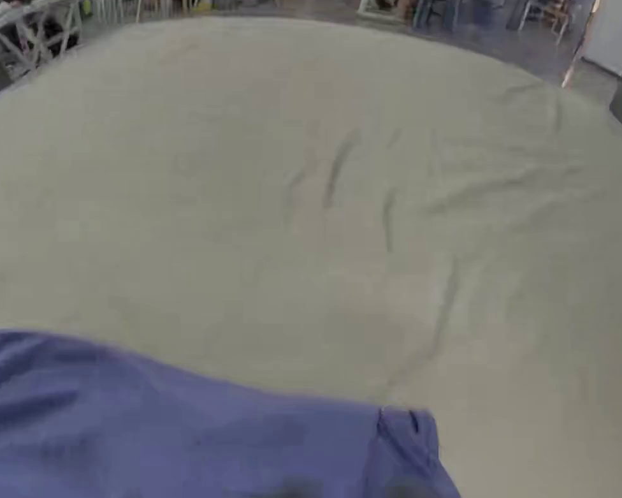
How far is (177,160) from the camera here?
45.9 cm

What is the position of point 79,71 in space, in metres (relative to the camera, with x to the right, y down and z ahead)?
(-0.651, -0.533, 0.835)

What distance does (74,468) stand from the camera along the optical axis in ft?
0.647

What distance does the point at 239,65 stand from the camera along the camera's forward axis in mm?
727

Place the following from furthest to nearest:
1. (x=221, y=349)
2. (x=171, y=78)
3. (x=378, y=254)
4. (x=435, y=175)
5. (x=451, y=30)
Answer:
(x=451, y=30)
(x=171, y=78)
(x=435, y=175)
(x=378, y=254)
(x=221, y=349)

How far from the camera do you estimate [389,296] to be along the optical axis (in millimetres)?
314

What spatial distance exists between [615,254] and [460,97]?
449 millimetres

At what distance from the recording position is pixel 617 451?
20.3 cm

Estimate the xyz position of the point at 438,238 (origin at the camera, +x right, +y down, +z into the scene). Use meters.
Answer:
(0.134, -0.015, 0.371)

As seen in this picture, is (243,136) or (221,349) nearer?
(221,349)

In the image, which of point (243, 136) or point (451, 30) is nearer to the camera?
point (243, 136)

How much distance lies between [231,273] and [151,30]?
4.084ft

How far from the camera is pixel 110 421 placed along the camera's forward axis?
22.3 centimetres

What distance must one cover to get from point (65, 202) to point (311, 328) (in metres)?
0.364

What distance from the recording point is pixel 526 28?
4.976 metres

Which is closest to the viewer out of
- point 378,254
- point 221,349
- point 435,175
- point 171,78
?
point 221,349

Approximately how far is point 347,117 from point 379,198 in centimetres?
20.8

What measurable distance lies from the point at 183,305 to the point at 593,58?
25.497ft

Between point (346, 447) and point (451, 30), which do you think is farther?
point (451, 30)

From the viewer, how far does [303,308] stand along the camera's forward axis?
302mm

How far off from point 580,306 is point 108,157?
0.636 meters

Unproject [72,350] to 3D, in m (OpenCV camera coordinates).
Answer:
(-0.204, 0.074, 0.258)

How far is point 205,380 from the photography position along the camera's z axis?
253 mm
